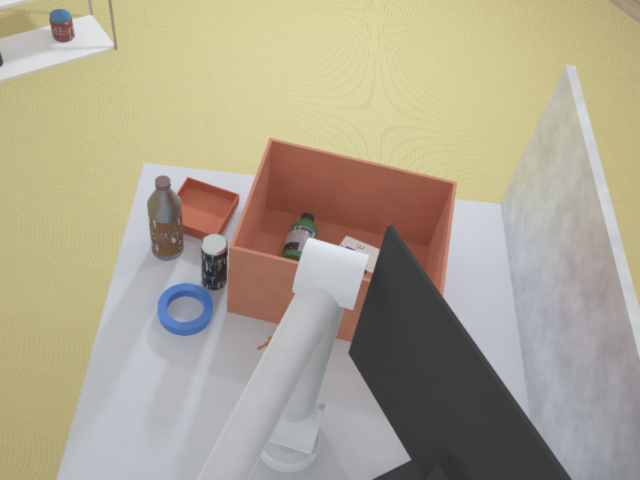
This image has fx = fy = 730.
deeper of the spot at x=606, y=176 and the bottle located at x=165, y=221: The spot at x=606, y=176
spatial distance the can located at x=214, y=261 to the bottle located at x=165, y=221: 0.13 m
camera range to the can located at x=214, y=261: 1.44 m
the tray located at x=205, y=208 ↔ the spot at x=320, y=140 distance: 1.19 m
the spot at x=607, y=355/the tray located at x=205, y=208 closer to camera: The spot at x=607, y=355
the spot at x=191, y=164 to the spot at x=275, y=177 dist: 1.10 m
